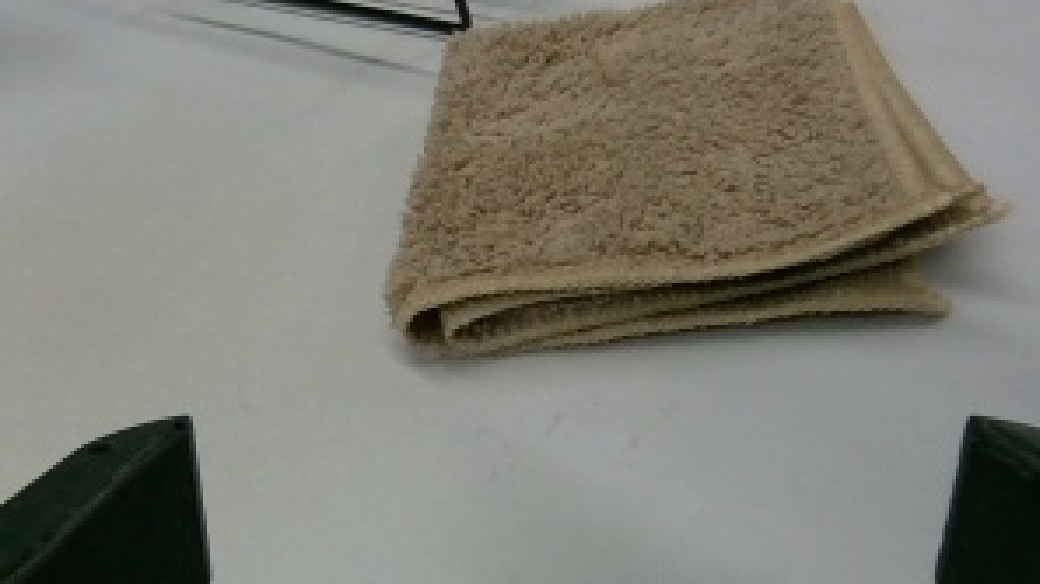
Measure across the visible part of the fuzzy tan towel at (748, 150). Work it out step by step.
Real size ≈ 12.8 cm
Edge pixels: (414, 180), (934, 134)
Size in the image = √((934 - 414)² + (180 - 134)²) = 522 px
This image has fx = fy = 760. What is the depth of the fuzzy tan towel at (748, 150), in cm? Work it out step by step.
Depth = focal length × real size / size in the image = 760 × 12.8 / 522 = 18.6 cm
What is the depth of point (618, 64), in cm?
22.3
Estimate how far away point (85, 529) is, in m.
0.069
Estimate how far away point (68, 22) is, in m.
0.427
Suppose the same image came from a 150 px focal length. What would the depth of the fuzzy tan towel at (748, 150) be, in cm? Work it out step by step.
Depth = focal length × real size / size in the image = 150 × 12.8 / 522 = 3.7 cm
